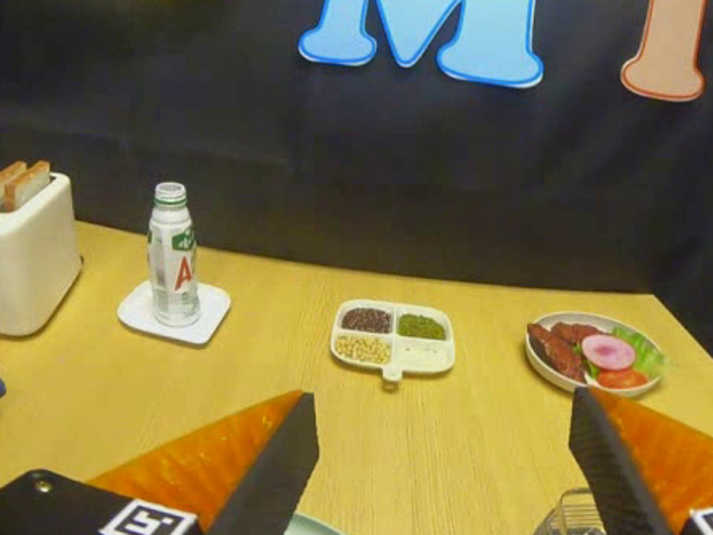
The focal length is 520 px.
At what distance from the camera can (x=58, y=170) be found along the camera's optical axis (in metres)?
0.846

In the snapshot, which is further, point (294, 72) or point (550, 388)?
point (294, 72)

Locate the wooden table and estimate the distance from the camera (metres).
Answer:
(443, 460), 0.487 metres

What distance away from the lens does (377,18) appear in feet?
2.126

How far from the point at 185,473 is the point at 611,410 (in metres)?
0.108

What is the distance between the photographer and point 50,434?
0.439 metres

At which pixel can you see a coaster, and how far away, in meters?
[204,319], 0.676 meters

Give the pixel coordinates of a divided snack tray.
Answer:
(394, 338)

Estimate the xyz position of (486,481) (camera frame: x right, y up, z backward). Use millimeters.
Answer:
(112, -239, -456)

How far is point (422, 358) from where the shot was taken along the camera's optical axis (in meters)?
0.639

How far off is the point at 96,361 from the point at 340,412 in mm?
293

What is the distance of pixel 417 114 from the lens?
709 millimetres

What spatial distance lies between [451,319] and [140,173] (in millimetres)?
568

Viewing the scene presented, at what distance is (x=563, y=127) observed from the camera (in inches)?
26.99

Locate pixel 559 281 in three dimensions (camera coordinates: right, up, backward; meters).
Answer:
(0.329, -0.032, -0.815)

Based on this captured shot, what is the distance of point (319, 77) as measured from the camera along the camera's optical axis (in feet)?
2.303

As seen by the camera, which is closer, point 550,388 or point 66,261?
point 550,388

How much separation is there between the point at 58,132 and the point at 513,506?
3.046ft

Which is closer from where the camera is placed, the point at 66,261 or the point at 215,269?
the point at 66,261

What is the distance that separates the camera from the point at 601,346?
629 millimetres
